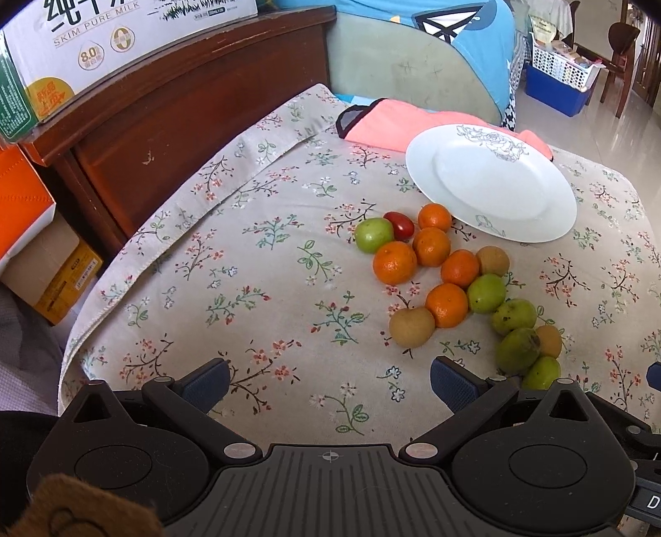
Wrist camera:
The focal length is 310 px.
Work out which of the spot at (381, 418) and the spot at (274, 230) is closer to the camera. -> It looks like the spot at (381, 418) is nearer.
So how far away from us is the spot at (248, 223) in this picture? -> About 30.2 cm.
quick q: the spot at (241, 349) under 9 cm from the cam? Write 1 for yes and 0 for no. -> 0
How far into the scene is the spot at (90, 353), counting from the camera? -> 21.8 cm or so.
Depth reading at the spot at (134, 72)? -> The spot at (134, 72) sits about 20.0 cm away.
Is the spot at (447, 231) less than 50 cm out from the lens? Write 1 for yes and 0 for no. -> 1
What's the distance between the spot at (381, 418) and the spot at (248, 223)? -> Close to 21.8 cm.
